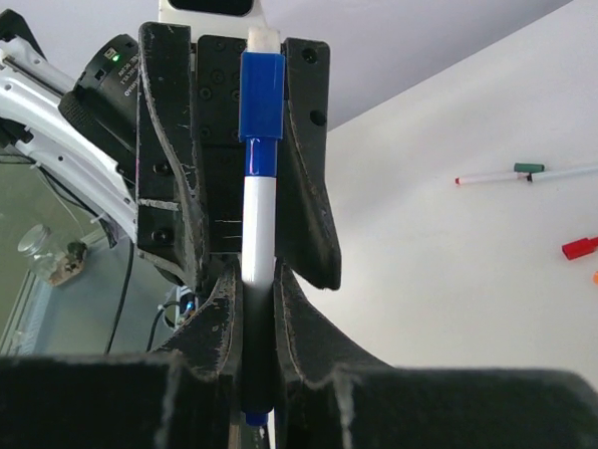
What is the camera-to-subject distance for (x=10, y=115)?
15.23 inches

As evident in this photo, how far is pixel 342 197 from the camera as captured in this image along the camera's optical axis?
0.663 m

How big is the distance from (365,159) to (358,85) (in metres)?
0.198

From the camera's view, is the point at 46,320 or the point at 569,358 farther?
the point at 46,320

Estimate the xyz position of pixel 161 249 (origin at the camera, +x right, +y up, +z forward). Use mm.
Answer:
(-60, -11, 183)

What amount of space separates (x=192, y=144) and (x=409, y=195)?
0.483 m

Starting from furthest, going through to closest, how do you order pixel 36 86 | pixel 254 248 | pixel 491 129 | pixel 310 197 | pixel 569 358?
pixel 491 129 > pixel 569 358 > pixel 36 86 > pixel 310 197 > pixel 254 248

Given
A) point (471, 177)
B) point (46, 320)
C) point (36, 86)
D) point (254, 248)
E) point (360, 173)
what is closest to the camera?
point (254, 248)

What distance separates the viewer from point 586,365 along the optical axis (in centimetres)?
39.1

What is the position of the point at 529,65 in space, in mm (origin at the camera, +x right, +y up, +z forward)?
(338, 234, 659)

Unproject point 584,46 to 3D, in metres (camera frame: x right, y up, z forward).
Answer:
(0.400, 0.250, 0.634)

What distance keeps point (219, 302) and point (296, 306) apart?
1.9 centimetres

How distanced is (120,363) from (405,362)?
463 millimetres

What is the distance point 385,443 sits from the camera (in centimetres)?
3.1

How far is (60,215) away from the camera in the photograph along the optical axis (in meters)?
0.882

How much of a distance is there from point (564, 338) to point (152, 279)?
23.66 inches

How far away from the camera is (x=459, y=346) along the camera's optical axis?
0.448 m

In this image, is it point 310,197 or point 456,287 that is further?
point 456,287

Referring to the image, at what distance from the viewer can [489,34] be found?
0.796 m

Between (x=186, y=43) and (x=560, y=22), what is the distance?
72.1 centimetres

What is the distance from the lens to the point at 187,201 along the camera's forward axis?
0.142 metres

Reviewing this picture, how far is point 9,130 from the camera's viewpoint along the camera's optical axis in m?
0.427

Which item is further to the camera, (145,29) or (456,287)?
(456,287)
